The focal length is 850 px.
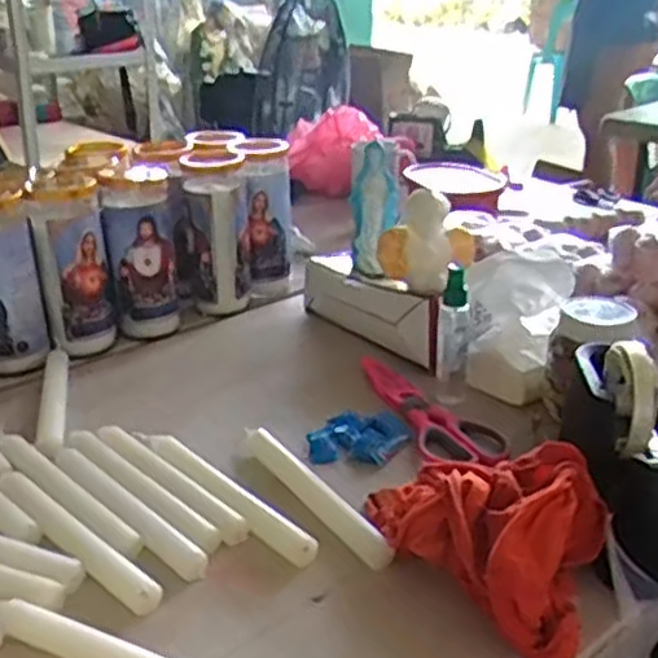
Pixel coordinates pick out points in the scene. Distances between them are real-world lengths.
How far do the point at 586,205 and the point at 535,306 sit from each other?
0.78m

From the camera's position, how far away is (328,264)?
3.391ft

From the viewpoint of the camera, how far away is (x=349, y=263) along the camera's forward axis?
1009 millimetres

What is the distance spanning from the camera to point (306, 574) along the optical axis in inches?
23.20

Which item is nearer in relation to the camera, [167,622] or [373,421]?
[167,622]

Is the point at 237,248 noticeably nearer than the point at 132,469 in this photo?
No

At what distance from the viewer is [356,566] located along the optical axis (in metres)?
0.59

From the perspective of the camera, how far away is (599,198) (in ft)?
5.07

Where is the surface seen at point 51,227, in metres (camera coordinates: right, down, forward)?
(-0.289, -0.106, 0.888)

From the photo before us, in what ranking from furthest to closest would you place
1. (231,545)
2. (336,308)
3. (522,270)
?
(336,308) > (522,270) > (231,545)

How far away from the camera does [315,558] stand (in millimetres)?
599

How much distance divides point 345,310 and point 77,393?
0.32 metres

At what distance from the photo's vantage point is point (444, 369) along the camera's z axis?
0.83 meters

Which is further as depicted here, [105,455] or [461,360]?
[461,360]

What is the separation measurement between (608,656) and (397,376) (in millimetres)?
369

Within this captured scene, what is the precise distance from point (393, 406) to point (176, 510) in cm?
26.1

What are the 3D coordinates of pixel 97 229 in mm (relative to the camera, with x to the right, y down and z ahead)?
(-253, -108, 931)

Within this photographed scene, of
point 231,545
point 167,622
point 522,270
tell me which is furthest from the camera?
point 522,270

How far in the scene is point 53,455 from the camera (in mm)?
716

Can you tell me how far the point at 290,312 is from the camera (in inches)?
41.64

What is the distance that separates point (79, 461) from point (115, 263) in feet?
1.02

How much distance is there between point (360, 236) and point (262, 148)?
0.18 meters

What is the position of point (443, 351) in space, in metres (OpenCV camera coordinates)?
(0.112, 0.022, 0.822)
